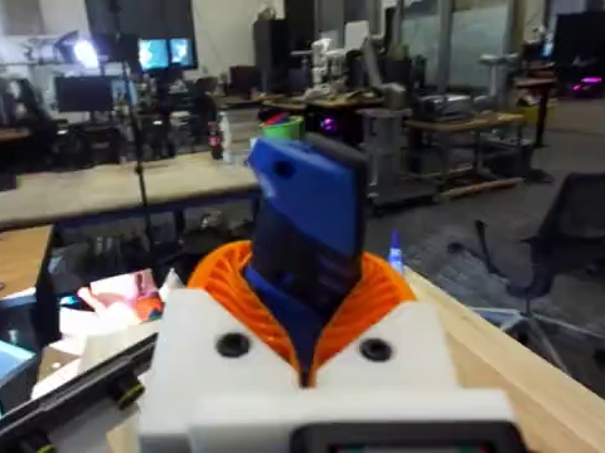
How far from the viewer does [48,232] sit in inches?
68.41

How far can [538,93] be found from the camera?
5455 millimetres

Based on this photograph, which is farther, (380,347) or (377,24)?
(377,24)

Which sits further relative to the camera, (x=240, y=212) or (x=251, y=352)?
(x=240, y=212)

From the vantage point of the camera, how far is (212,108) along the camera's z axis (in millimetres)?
3696

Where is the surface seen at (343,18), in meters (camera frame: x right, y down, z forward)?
(0.438, -2.248, 4.934)

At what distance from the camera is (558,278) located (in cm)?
292.1

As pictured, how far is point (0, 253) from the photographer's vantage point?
5.076ft

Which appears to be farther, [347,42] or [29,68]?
[347,42]

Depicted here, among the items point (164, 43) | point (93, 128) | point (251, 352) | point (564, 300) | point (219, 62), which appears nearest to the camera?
point (251, 352)

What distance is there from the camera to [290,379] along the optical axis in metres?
0.112

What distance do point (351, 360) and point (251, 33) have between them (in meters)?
5.535

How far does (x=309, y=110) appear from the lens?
4.315m

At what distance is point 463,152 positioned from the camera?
17.169 ft

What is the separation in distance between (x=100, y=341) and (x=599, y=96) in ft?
21.782

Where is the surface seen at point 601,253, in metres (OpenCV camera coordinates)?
(1.152, 0.104, 1.796)

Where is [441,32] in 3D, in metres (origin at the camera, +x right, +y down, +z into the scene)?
(1.501, -2.107, 4.972)

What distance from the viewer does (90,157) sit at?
3.023 metres

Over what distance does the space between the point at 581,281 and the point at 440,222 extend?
1.222 m

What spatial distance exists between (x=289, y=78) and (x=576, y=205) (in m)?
3.538

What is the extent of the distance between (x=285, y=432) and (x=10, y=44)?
5.231 m

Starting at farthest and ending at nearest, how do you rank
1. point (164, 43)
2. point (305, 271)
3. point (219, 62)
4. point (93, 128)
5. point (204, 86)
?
point (219, 62) → point (164, 43) → point (204, 86) → point (93, 128) → point (305, 271)

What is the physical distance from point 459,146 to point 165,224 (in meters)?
3.384
